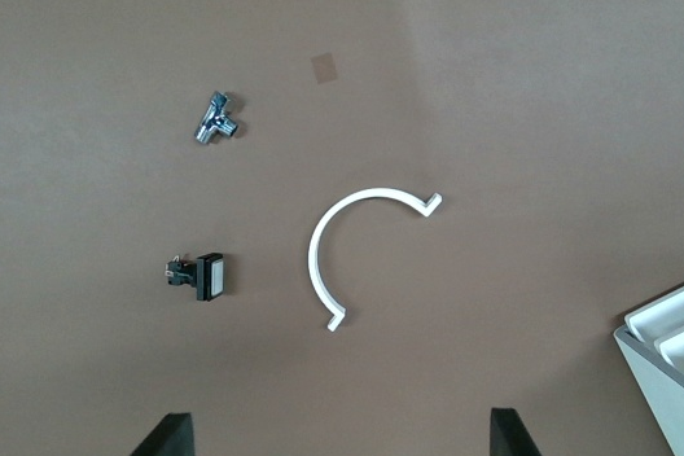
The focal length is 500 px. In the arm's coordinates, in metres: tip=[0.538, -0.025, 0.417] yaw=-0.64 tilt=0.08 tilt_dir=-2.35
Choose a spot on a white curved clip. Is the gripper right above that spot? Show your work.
White curved clip: at (428, 206)
Going straight down, the gripper lands at: (371, 223)
Error right in the image ≈ 0.064 m
Error up in the image ≈ 0.021 m
Image right, in the arm's axes = (cos(yaw), sin(yaw)) = (cos(-0.64), sin(-0.64)) = (0.802, -0.597)
Image up, in the arm's axes = (-sin(yaw), cos(yaw)) = (0.597, 0.802)
Move = error right · image right + error up · image up = 0.064 · (0.802, -0.597) + 0.021 · (0.597, 0.802) = (0.064, -0.021) m
Goal = tip + move = (0.538, -0.025) + (0.064, -0.021) = (0.602, -0.046) m
Distance to move = √(0.064² + (-0.021)²) = 0.067 m
Lined up (within 0.02 m)? 0.067 ≥ 0.02, so no
